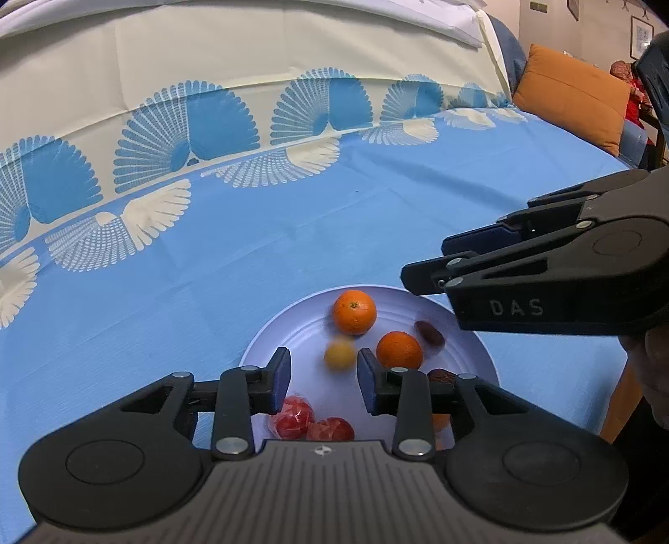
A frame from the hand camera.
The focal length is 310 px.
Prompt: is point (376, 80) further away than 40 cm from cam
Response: Yes.

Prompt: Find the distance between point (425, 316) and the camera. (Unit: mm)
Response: Depth: 265 mm.

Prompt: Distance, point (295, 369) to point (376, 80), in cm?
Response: That's roughly 68.2 cm.

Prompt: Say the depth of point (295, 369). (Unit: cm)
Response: I'd say 24.5 cm.

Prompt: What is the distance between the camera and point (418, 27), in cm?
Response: Approximately 61.9 cm.

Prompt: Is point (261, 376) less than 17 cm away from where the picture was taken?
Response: Yes.

